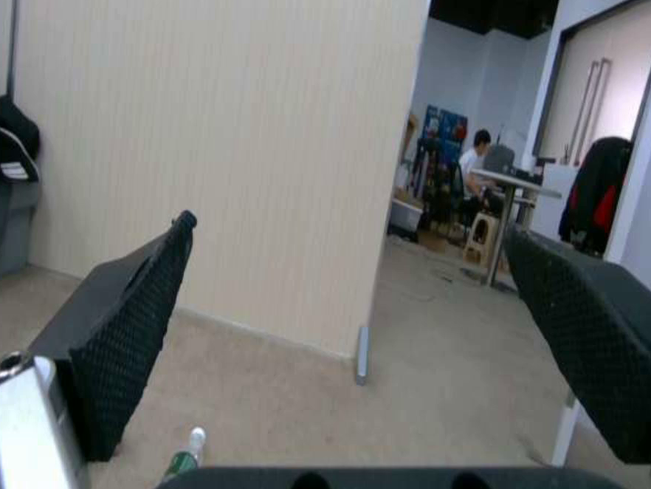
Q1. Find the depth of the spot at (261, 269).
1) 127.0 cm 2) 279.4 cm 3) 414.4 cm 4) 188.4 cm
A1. 1) 127.0 cm

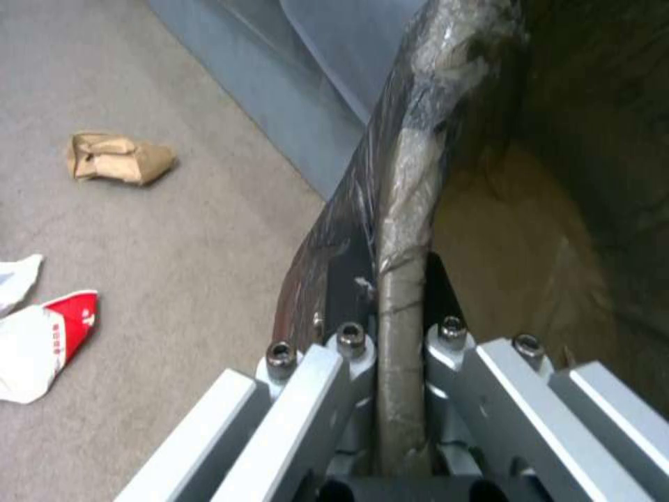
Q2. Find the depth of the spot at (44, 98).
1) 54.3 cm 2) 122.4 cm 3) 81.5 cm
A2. 3) 81.5 cm

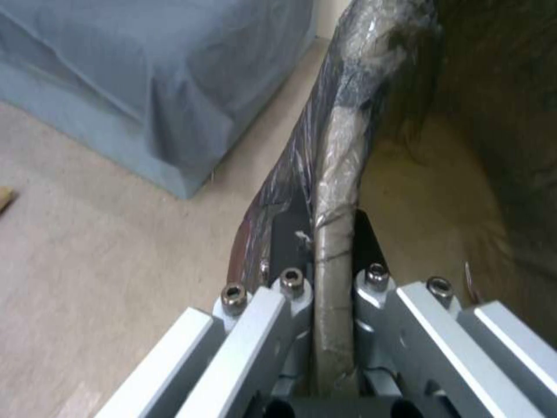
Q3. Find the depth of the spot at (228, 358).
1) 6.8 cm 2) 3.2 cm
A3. 1) 6.8 cm

